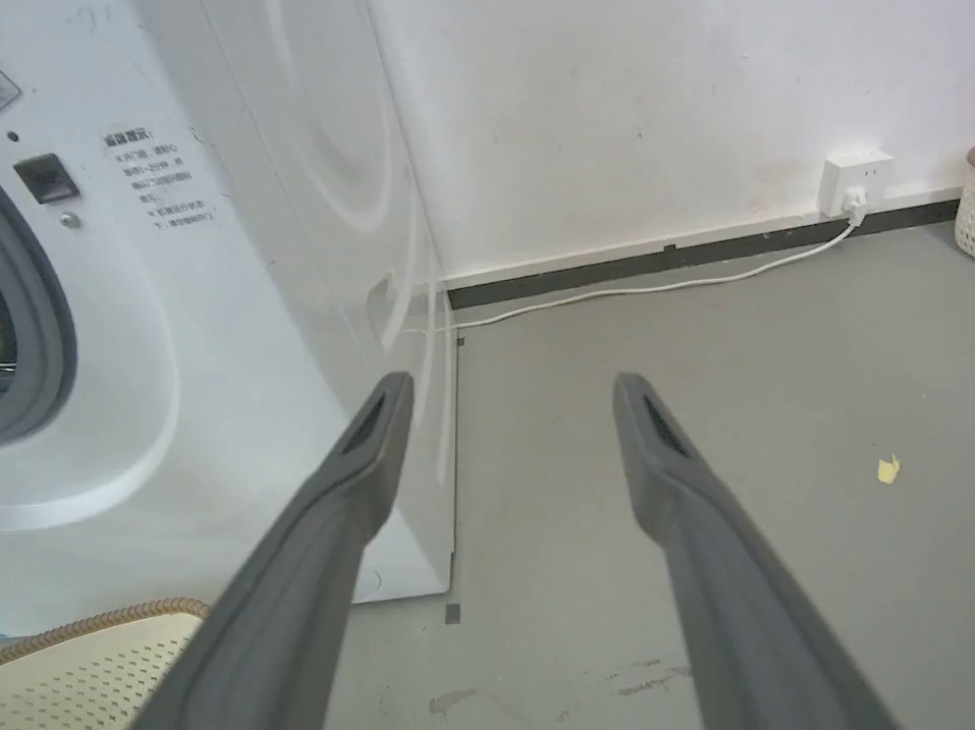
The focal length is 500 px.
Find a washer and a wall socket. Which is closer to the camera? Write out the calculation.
Washer: pixel (162, 163), depth ≈ 22.0 cm
Wall socket: pixel (859, 168), depth ≈ 76.3 cm
Comparison: 22.0 < 76.3
Closer to the camera: washer
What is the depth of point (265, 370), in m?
0.299
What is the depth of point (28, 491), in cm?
39.4
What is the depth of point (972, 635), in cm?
41.7
